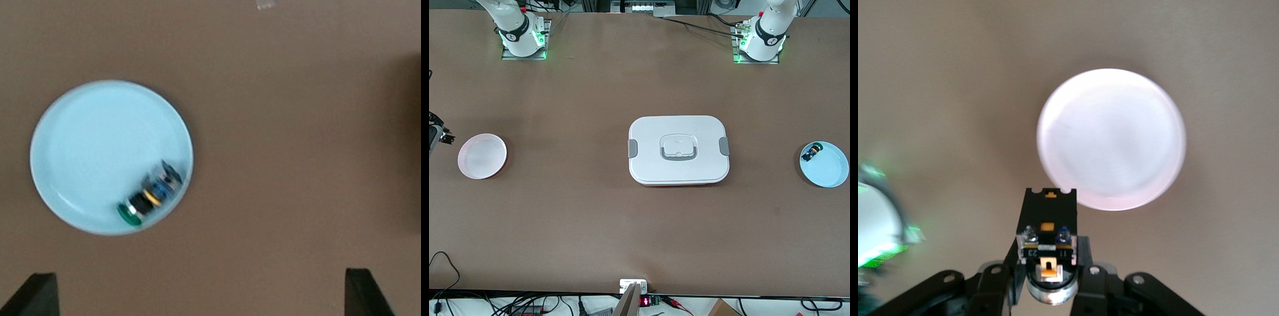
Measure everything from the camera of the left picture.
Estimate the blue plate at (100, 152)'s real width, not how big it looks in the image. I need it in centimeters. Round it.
19
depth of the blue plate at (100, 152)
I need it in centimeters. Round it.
58
